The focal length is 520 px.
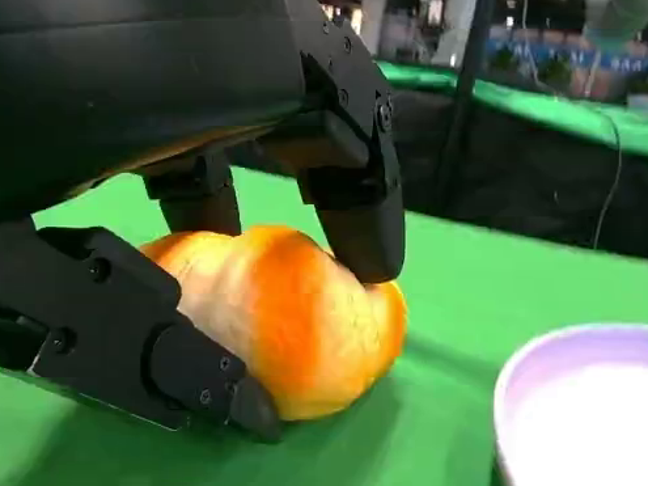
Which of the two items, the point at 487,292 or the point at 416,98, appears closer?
the point at 487,292

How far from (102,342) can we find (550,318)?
0.253m

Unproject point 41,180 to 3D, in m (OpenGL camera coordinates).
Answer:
(-0.033, 0.007, -0.059)

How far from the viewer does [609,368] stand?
0.675 ft

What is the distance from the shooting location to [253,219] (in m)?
0.391

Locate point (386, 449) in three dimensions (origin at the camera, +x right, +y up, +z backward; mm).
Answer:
(20, -67, -164)

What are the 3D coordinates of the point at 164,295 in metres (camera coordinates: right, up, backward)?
(-0.031, -0.010, -0.101)

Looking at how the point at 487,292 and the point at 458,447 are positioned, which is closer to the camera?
the point at 458,447

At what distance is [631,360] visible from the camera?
0.688 ft

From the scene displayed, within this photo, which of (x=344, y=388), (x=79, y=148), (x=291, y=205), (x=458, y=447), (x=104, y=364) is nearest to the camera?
(x=79, y=148)

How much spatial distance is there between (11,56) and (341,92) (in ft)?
0.243

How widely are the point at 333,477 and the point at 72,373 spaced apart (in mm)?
93

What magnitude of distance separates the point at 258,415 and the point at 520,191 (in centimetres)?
71.5

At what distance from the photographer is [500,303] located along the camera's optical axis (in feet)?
0.959

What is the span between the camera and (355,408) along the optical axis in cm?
18.3

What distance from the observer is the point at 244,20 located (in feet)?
0.256

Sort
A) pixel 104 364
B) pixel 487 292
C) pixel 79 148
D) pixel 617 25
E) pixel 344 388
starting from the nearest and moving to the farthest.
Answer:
pixel 79 148, pixel 104 364, pixel 344 388, pixel 487 292, pixel 617 25

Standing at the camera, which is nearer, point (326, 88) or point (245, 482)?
point (326, 88)

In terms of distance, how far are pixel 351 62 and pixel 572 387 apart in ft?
0.485

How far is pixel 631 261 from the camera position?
0.410 m

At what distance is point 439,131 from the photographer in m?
0.769

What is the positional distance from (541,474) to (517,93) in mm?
748

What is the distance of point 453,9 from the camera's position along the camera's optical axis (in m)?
1.403
